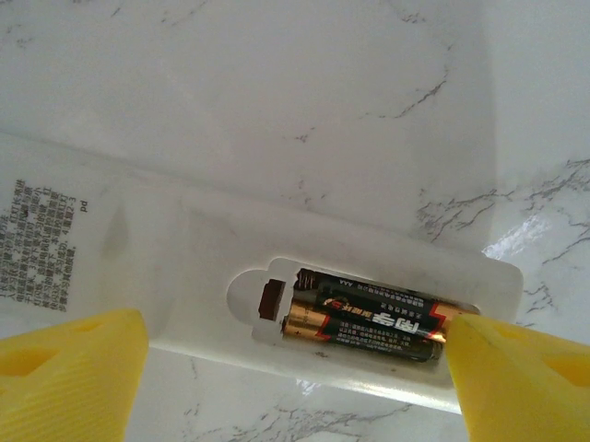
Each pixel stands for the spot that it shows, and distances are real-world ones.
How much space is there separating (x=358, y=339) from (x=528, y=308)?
6.7cm

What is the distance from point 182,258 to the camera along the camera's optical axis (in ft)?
0.31

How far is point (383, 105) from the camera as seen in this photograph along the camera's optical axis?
111 millimetres

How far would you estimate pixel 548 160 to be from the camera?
0.12 meters

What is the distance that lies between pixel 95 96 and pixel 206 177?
1.58 inches

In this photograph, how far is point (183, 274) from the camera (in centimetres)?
9.6

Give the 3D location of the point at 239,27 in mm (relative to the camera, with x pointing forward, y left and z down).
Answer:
(105, 16, -57)

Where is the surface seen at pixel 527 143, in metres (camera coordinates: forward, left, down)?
(0.115, -0.075, -0.024)

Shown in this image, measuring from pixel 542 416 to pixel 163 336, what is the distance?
87 mm

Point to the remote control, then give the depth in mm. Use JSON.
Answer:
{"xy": [184, 268], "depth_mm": 96}

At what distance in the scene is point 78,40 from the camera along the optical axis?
0.341 feet

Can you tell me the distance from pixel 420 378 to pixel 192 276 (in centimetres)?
7.1

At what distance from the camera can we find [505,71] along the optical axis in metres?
0.11

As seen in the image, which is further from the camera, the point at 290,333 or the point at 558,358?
the point at 290,333

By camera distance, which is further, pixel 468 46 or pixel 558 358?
pixel 468 46

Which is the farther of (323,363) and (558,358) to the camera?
(323,363)

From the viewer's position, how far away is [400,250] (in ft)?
0.32

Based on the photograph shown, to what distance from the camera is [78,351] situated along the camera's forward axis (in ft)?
0.23
